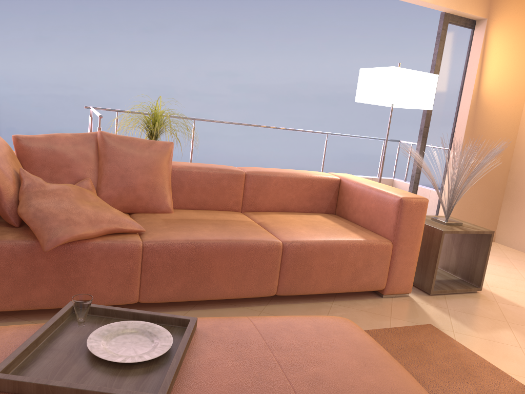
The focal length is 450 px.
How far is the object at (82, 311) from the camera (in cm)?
139.0
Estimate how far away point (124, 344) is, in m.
1.31
